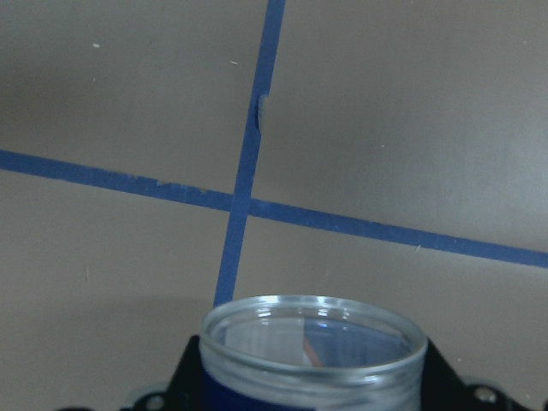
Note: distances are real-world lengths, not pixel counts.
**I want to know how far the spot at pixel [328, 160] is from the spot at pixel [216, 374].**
About 141 mm

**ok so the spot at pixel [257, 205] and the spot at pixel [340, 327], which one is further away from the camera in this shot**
The spot at pixel [257, 205]

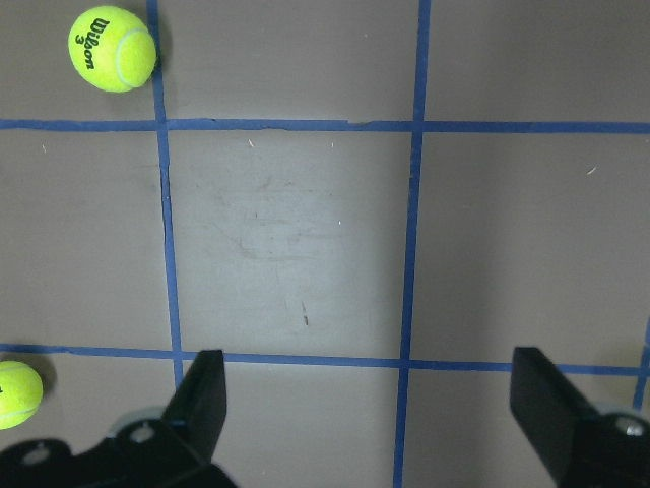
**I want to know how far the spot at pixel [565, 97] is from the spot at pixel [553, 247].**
About 137 mm

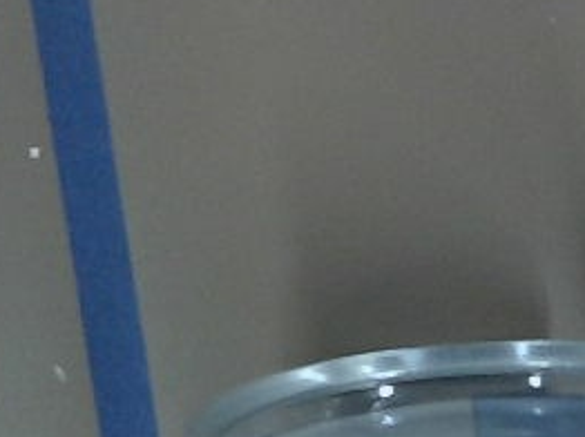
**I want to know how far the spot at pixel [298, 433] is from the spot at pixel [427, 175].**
About 51 mm

